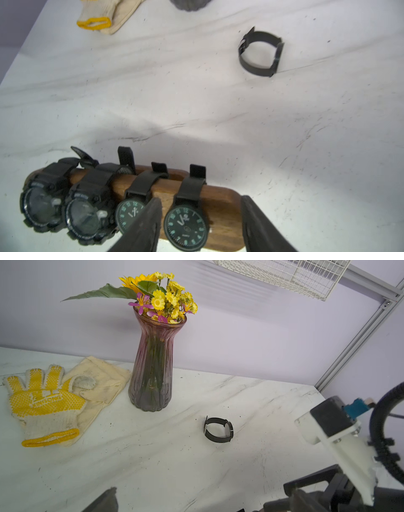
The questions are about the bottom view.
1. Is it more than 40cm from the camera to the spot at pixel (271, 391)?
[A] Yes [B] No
A
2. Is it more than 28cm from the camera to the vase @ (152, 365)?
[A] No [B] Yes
B
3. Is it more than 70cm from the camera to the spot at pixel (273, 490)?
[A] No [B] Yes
A
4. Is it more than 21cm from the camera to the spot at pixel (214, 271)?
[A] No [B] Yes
B
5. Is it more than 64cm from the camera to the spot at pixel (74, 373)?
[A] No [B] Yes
A
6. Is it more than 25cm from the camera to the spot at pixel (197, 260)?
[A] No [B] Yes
B
